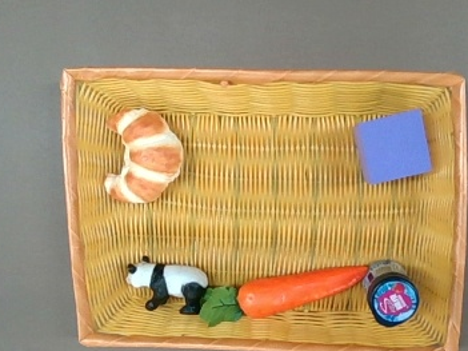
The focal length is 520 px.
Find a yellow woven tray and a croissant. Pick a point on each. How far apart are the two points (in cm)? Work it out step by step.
Yellow woven tray: pixel (271, 198), depth ~ 57.1 cm
Croissant: pixel (152, 147), depth ~ 52.3 cm
Gap in the image plane ~ 12.8 cm
Depth gap = 57.1 - 52.3 = 4.8 cm
Total distance = sqrt(gap in the image plane**2 + depth gap**2) = sqrt(12.8**2 + 4.8**2) = 13.7 cm
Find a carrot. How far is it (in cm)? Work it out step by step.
Pixel: (264, 296)
Edges: (237, 301), (355, 284)
Apparent span = sqrt((355 - 237)**2 + (301 - 284)**2) = 119 px
Real span ~ 12.7 cm
Distance = focal length * real span / apparent span = 520 * 12.7 / 119 = 55.5 cm
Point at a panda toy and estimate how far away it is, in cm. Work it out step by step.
Pixel: (176, 280)
Edges: (127, 278), (202, 296)
Apparent span = sqrt((202 - 127)**2 + (296 - 278)**2) = 77 px
Real span ~ 8.5 cm
Distance = focal length * real span / apparent span = 520 * 8.5 / 77 = 57.4 cm
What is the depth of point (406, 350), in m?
0.525
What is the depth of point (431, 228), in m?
0.542
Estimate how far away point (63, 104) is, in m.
0.513
